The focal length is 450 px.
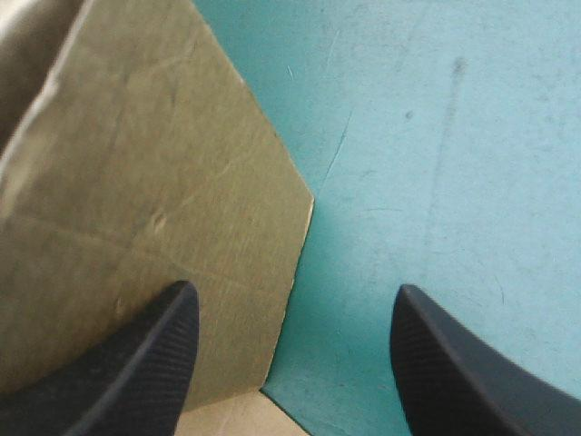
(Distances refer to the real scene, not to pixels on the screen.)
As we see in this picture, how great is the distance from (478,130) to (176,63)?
18.5 cm

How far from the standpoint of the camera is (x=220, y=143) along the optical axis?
12.3 cm

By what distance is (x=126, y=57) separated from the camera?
0.276 feet

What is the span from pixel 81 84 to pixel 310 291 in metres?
0.18

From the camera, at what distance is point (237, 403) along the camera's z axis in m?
0.23

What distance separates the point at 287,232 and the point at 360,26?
0.446 feet

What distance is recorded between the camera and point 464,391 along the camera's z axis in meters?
0.08

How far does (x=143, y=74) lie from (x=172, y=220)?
0.121 ft

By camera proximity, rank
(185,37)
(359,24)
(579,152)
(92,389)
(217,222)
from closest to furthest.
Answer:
(92,389) → (185,37) → (217,222) → (579,152) → (359,24)

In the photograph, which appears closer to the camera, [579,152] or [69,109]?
[69,109]

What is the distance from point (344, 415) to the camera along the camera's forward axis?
217 mm

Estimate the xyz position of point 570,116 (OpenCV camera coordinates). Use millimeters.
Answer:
(141, -40, 227)

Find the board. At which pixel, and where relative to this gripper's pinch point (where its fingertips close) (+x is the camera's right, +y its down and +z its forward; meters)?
(153,183), offset (-0.032, -0.035, -0.022)

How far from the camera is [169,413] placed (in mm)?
100

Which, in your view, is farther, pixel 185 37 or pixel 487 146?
pixel 487 146

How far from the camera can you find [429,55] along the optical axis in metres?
0.25

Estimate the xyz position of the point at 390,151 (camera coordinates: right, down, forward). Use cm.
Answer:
(5.5, -2.5, 24.3)

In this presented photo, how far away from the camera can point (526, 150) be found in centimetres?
22.8
